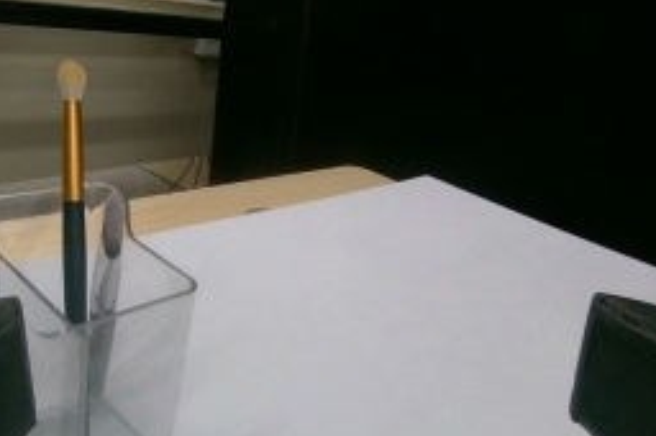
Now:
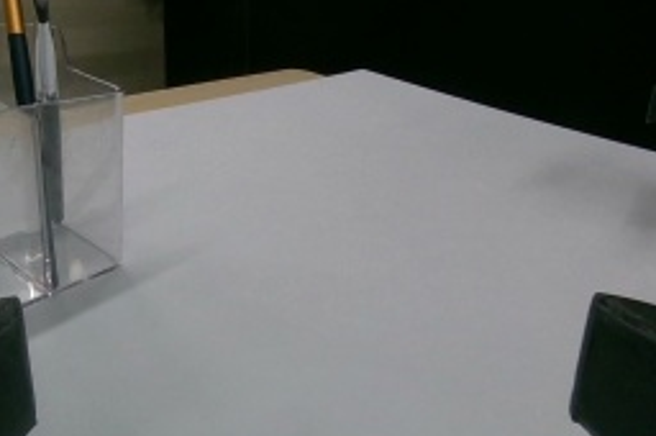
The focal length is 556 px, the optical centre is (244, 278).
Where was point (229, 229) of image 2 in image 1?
[293, 409]
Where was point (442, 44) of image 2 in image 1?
[498, 138]
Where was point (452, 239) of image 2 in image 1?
[554, 435]
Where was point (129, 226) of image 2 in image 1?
[178, 400]
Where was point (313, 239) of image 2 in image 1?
[392, 430]
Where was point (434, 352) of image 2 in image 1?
out of view
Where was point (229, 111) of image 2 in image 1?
[289, 227]
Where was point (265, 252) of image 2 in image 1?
out of view
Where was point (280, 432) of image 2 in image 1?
out of view
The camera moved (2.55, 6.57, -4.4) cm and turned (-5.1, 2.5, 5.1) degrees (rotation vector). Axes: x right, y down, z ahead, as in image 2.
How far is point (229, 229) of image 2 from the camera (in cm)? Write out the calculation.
Match in image 1: (293, 409)
Lens distortion: small
Corrected for the turn = (293, 409) rotated by (5.1, -2.5, -5.1) degrees = (277, 354)
Disparity in y = 354 − 229 = 125 px
Pixels from centre = 354 − 278 = 76 px
Depth = (focal length × move down − pixels from centre × move ahead) ÷ disparity = (556 × 6.57 − 76 × (-4.4)) ÷ 125 = (3652.92 − (-334.4)) ÷ 125 = 3987.32 ÷ 125 = 31.9 cm
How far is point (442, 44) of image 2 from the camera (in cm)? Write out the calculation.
Match in image 1: (498, 138)
Lens distortion: small
Corrected for the turn = (498, 138) rotated by (5.1, -2.5, -5.1) degrees = (460, 66)
Disparity in y = 66 − 44 = 22 px
Pixels from centre = 66 − 278 = -212 px
Depth = (focal length × move down − pixels from centre × move ahead) ÷ disparity = (556 × 6.57 − (-212) × (-4.4)) ÷ 22 = (3652.92 − 932.8) ÷ 22 = 2720.12 ÷ 22 = 123.6 cm
